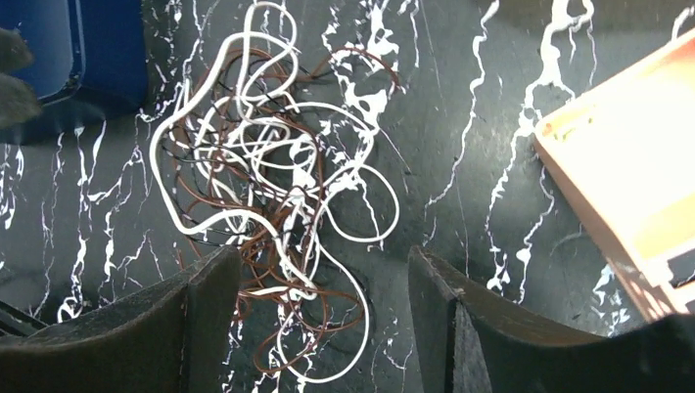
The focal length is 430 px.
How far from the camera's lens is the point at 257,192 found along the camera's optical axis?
0.958ft

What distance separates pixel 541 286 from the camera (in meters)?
0.23

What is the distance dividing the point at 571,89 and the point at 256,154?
0.636 ft

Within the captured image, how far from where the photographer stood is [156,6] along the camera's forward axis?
0.33m

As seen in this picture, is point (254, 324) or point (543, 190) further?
point (254, 324)

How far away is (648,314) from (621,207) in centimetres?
5.2

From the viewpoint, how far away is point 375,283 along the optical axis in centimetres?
26.0

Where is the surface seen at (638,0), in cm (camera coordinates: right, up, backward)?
(14.3, 9.7, -21.0)

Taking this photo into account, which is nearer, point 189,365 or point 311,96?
point 189,365

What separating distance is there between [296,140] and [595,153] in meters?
0.17

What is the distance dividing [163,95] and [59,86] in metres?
0.12

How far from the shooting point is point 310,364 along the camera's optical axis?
0.905ft

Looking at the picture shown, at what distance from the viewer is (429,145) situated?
0.815ft

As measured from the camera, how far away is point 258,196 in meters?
0.29

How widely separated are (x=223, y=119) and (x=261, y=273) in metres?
0.11

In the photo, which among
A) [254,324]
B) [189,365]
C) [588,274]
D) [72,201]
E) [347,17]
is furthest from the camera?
[72,201]

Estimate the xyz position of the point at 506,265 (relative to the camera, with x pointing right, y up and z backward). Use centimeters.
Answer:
(8.7, -3.8, -23.2)

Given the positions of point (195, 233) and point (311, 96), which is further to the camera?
point (195, 233)

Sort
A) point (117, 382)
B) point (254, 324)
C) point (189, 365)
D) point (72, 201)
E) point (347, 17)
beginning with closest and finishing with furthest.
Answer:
point (117, 382)
point (189, 365)
point (347, 17)
point (254, 324)
point (72, 201)

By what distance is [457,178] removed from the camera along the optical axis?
9.54 inches

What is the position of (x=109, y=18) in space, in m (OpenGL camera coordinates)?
(-0.173, 0.130, -0.306)

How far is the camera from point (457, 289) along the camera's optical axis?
0.323ft

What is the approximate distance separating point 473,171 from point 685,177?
0.319ft
